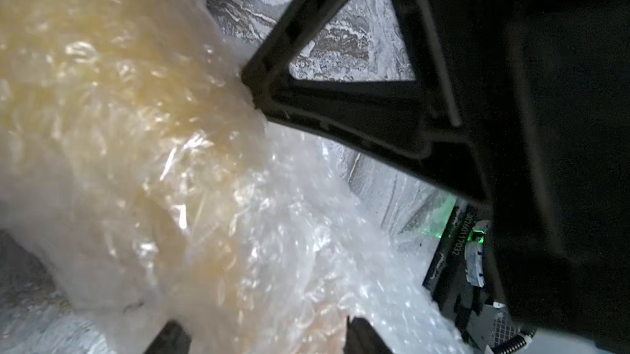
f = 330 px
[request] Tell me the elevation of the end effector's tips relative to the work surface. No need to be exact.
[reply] I'd estimate 82 millimetres.
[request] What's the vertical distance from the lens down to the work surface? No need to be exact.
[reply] The camera is at 167 millimetres.
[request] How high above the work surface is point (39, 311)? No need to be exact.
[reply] It's 0 millimetres up.
